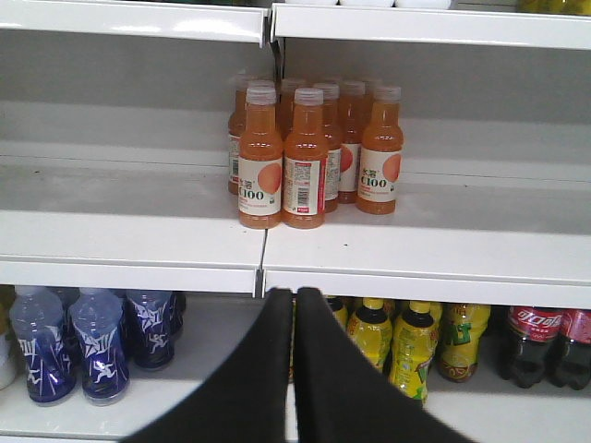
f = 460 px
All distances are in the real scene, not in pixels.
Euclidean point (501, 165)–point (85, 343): 78 cm.
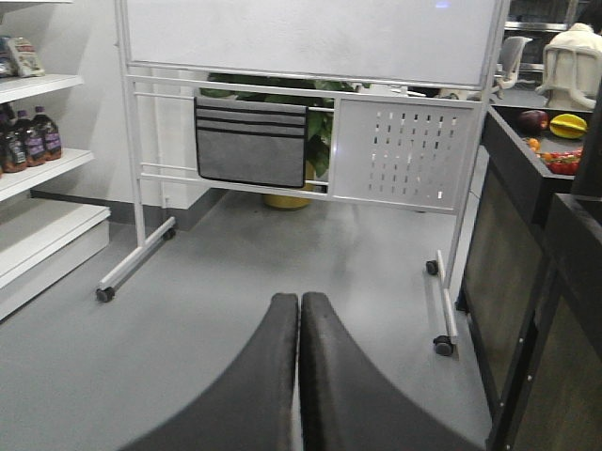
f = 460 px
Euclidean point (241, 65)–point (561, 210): 110 cm.
